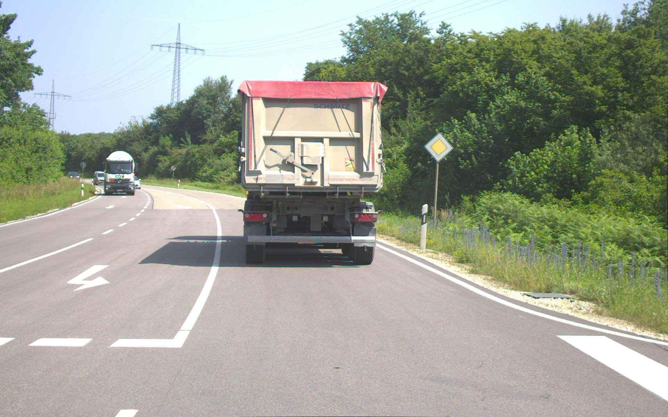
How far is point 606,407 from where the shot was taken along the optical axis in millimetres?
8609

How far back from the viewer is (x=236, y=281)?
18.7 meters

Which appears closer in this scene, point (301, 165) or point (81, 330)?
point (81, 330)

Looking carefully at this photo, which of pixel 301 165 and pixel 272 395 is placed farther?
pixel 301 165

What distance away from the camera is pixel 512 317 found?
1436cm

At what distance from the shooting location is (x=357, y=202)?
2144 cm

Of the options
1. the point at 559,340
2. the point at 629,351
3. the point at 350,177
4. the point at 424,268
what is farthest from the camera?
the point at 424,268

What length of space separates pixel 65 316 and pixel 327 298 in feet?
13.0

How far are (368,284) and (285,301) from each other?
307 cm

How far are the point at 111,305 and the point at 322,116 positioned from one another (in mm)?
7293

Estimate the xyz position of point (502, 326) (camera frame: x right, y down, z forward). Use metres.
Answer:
(1.93, 1.37, 13.48)

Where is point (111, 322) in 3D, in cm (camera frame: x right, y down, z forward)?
(-244, 131, 1324)

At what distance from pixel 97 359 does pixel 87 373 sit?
84 cm

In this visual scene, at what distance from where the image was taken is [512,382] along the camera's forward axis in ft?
31.7

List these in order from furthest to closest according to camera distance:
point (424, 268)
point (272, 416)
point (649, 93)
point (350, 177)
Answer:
1. point (649, 93)
2. point (424, 268)
3. point (350, 177)
4. point (272, 416)

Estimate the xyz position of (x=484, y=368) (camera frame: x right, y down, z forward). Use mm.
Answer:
(1324, 1415, 10307)

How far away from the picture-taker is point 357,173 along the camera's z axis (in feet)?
68.4

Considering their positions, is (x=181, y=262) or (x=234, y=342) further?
(x=181, y=262)

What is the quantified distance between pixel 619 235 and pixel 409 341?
38.0 ft

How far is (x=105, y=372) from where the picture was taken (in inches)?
386

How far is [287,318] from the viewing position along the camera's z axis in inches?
546

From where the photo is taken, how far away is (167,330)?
497 inches

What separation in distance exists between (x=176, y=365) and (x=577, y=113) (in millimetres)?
37368
